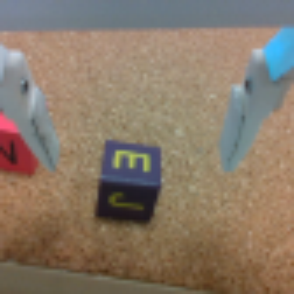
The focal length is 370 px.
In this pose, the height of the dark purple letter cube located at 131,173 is 3 centimetres.
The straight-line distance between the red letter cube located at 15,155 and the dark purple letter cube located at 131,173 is 8 centimetres.
